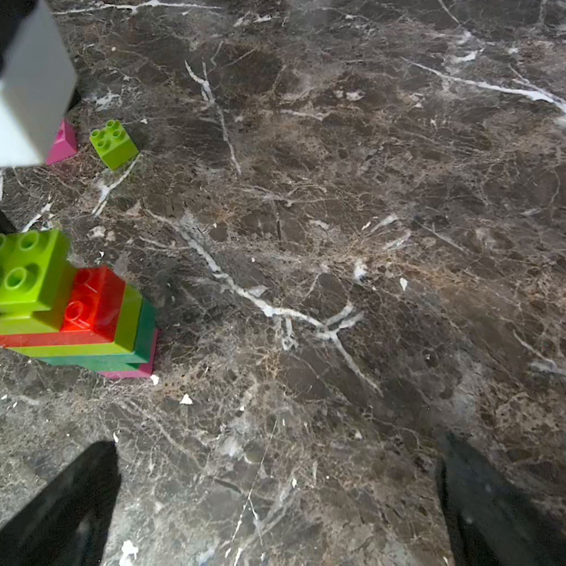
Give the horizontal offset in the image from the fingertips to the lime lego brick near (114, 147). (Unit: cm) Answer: left by 15 centimetres
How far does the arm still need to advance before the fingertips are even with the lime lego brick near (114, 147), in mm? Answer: 279 millimetres
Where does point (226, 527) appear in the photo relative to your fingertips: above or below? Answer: below
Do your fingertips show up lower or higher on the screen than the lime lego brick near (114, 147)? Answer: lower
